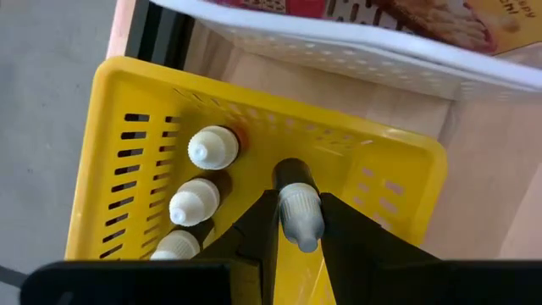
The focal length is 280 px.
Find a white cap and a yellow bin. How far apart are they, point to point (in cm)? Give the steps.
White cap: at (213, 144), depth ≈ 9.9 cm
Yellow bin: at (377, 164), depth ≈ 11.6 cm
Gap in the image plane ≈ 6.6 cm
Depth gap = 11.6 - 9.9 = 1.7 cm
Straight-line distance = √(gap in the image plane² + depth gap²) = √(6.6² + 1.7²) = 6.8 cm
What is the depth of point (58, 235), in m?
1.10
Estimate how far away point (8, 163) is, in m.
1.08
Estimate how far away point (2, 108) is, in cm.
104.8
